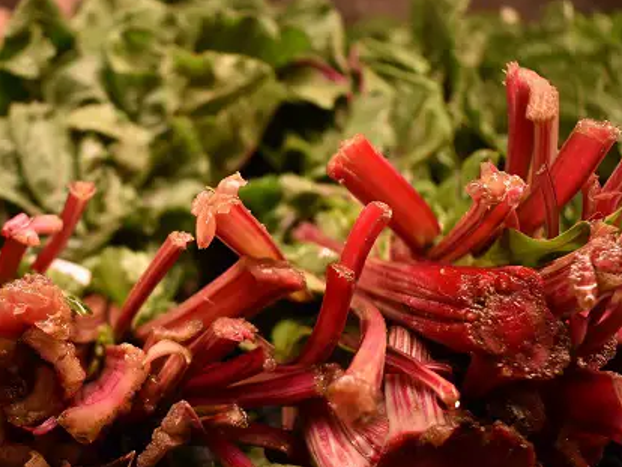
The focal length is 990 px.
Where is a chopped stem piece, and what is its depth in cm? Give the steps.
Location: (233, 295)
Edge pixels: (137, 331), (298, 271)
Apparent span = sqrt((298 - 137)^2 + (331 - 271)^2) = 172 px
True span ≈ 5.9 cm
Depth = focal length * true span / apparent span = 990 * 5.9 / 172 = 34.0 cm
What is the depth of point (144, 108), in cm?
47.4
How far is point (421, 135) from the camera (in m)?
0.467
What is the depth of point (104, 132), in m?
0.456
